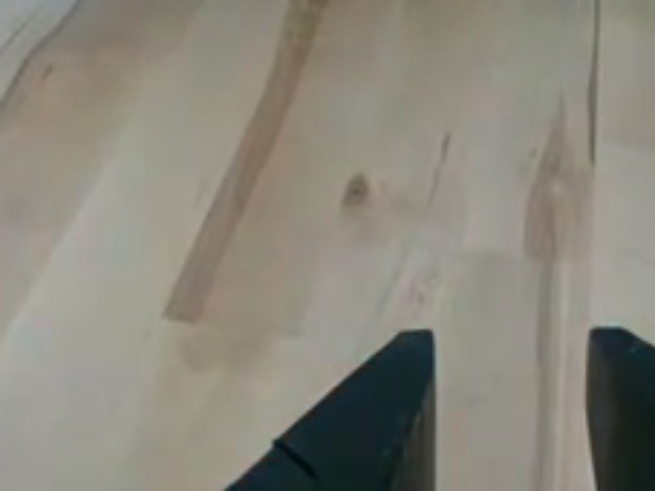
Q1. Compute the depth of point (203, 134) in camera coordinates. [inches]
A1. Around 13.9 in

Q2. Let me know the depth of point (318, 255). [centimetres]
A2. Around 30.8 cm

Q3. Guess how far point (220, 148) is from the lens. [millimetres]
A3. Around 347 mm

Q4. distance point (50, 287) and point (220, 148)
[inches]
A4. Around 3.1 in

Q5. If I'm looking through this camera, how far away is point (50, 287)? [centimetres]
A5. Around 30.5 cm

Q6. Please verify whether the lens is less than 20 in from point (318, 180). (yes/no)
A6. Yes

